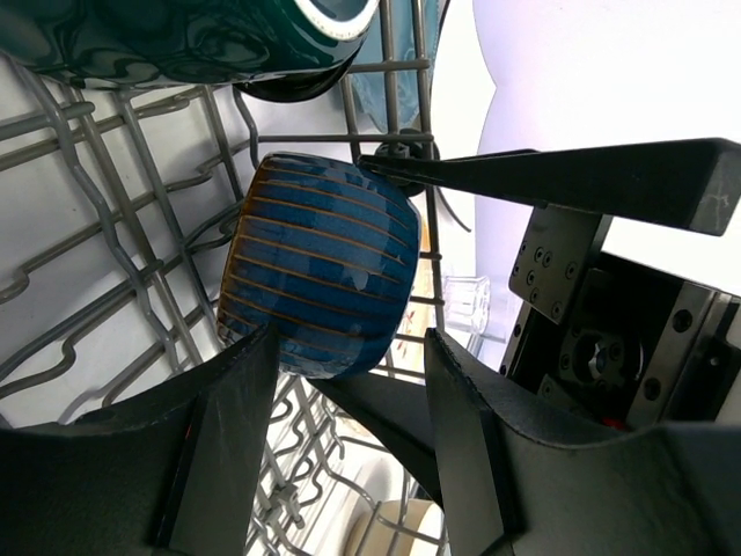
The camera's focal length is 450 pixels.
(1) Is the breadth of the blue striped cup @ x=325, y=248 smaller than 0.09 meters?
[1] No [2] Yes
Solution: [2]
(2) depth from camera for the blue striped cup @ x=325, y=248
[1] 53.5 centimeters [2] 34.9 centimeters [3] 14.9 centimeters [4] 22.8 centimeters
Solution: [3]
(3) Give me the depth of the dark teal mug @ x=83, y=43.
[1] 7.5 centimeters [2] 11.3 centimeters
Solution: [2]
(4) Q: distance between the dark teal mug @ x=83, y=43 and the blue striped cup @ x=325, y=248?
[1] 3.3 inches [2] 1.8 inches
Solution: [1]
